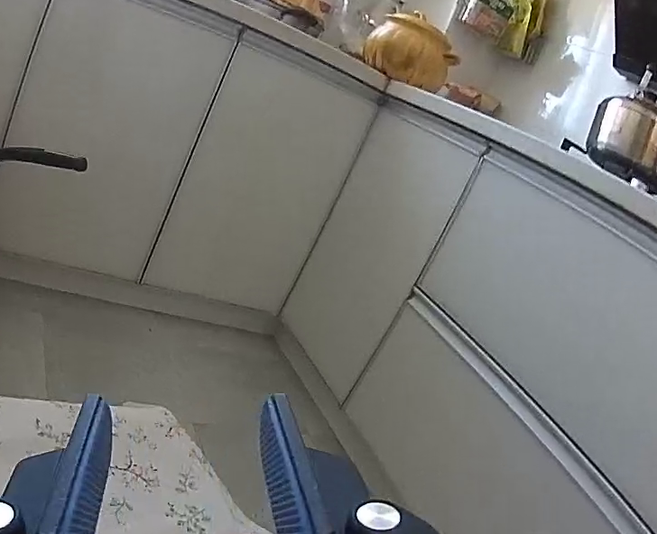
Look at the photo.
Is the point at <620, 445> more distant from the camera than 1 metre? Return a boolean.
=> false
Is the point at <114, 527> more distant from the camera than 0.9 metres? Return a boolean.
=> false
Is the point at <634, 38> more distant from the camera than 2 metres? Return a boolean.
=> false
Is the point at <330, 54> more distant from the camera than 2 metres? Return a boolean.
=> false
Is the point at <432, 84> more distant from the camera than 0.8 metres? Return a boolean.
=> true
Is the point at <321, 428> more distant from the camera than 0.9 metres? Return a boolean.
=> true
